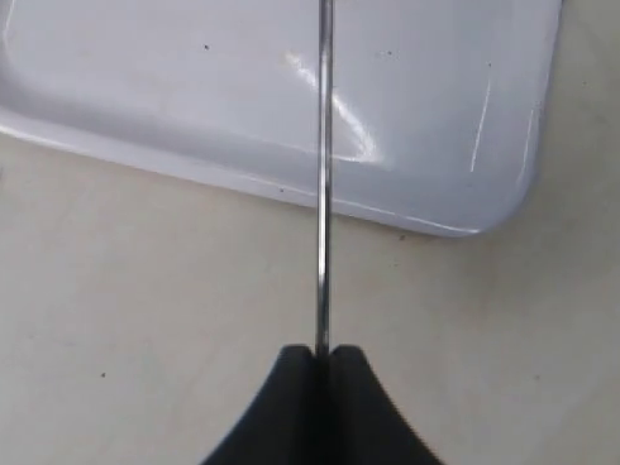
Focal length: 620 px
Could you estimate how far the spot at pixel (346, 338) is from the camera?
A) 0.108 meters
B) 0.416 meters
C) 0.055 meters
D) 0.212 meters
D
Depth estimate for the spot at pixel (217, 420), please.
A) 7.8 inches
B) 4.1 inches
A
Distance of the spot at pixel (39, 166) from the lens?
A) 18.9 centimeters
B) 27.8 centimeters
A
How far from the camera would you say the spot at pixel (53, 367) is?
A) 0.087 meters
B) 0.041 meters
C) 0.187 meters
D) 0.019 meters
C
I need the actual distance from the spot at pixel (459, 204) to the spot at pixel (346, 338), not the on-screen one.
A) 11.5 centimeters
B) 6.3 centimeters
B
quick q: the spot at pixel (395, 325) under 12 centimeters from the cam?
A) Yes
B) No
B
